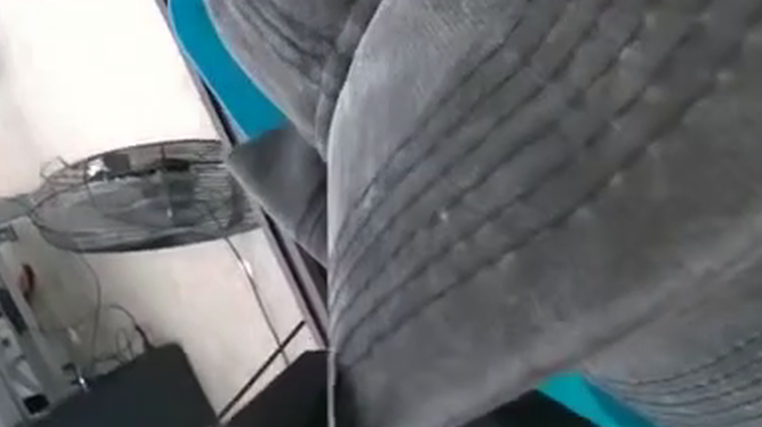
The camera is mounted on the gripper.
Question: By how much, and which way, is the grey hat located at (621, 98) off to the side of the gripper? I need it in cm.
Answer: 2.3 centimeters right

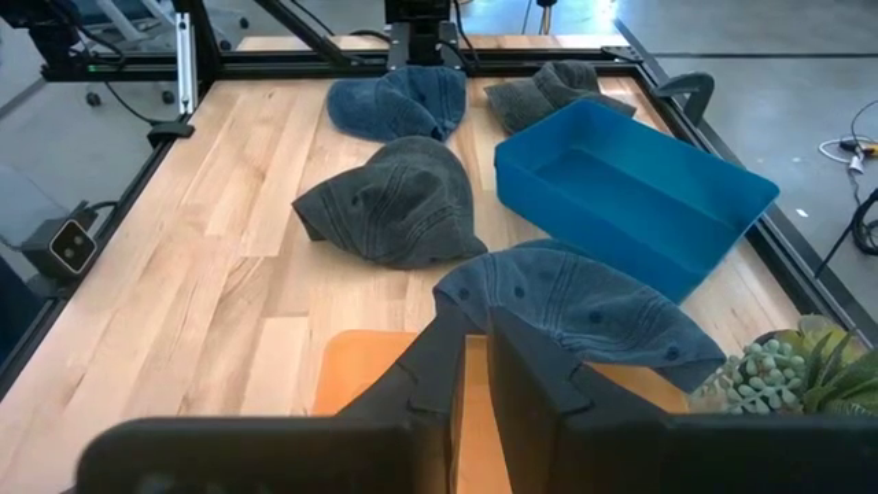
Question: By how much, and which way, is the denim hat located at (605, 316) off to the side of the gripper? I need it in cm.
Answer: 11.1 centimeters right

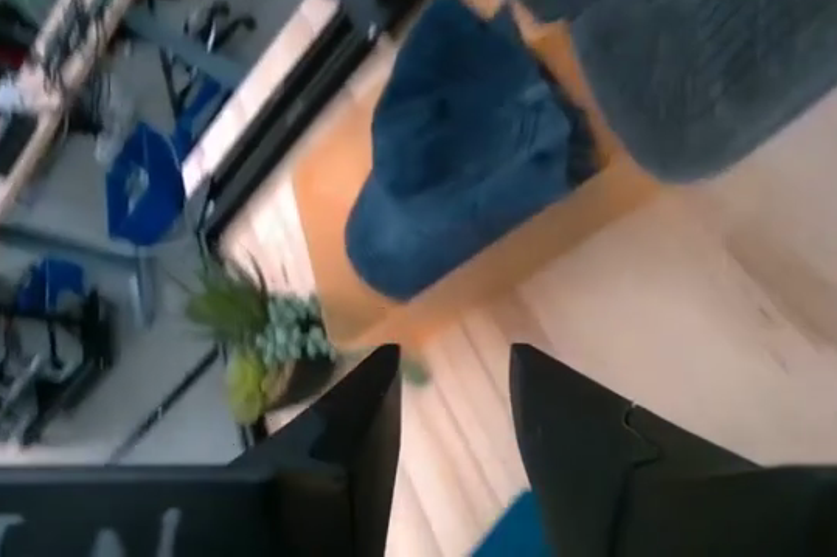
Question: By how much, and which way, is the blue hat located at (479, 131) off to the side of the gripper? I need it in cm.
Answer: 3.1 centimeters right

